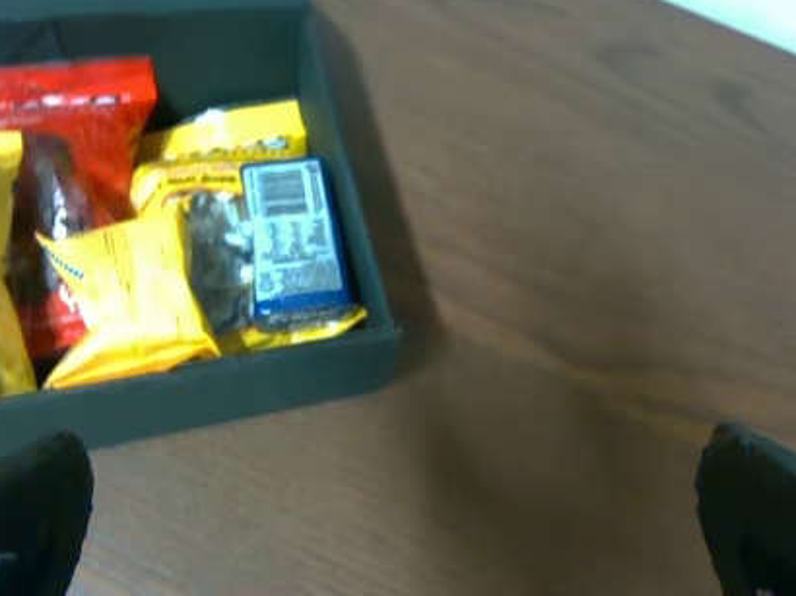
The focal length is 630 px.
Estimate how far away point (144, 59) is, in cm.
31.1
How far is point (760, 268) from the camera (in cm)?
37.6
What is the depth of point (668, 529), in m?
0.290
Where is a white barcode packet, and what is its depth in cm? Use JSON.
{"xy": [301, 294], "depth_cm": 24.8}
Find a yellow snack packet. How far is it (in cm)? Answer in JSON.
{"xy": [245, 132], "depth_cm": 34.2}
